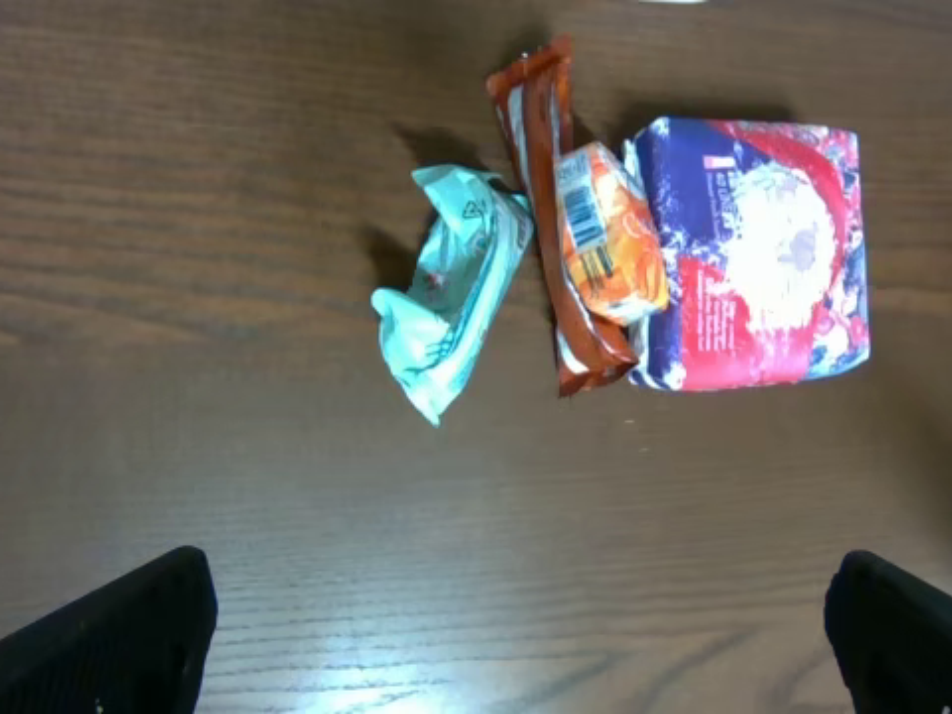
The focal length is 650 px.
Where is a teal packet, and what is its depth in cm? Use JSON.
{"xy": [435, 316], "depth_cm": 27.9}
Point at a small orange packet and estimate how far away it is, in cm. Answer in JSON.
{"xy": [615, 266], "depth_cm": 27.7}
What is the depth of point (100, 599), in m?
0.08
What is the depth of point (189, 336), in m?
0.30
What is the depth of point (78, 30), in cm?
28.9
